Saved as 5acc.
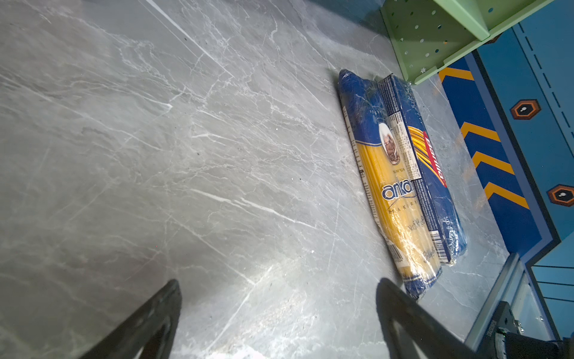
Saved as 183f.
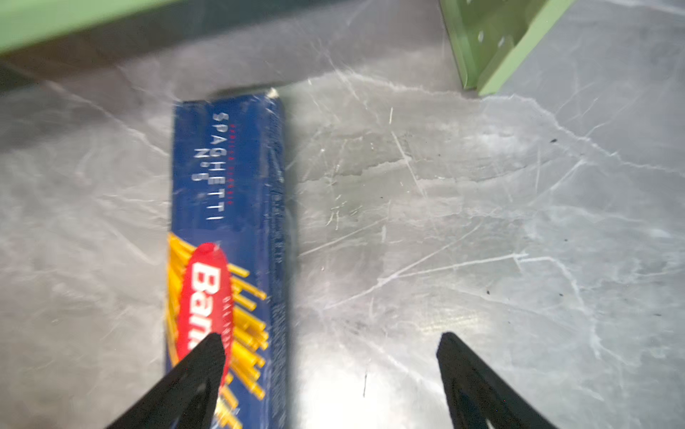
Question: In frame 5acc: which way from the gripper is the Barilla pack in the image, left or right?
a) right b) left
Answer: a)

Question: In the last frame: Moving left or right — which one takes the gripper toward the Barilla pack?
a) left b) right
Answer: a)

